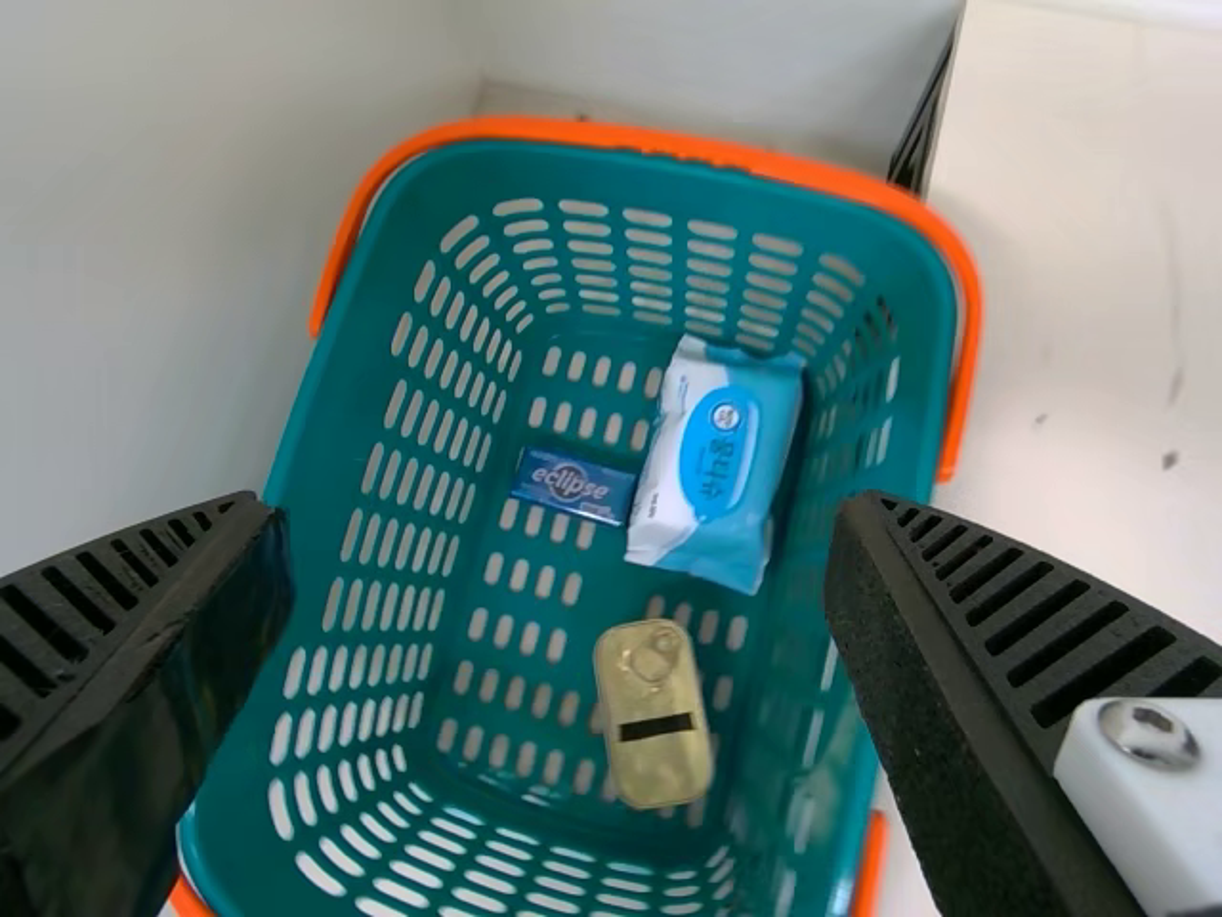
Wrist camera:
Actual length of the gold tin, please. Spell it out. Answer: ten centimetres
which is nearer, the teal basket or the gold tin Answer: the teal basket
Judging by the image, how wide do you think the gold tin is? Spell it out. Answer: six centimetres
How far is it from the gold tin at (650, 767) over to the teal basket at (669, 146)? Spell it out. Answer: thirty-two centimetres
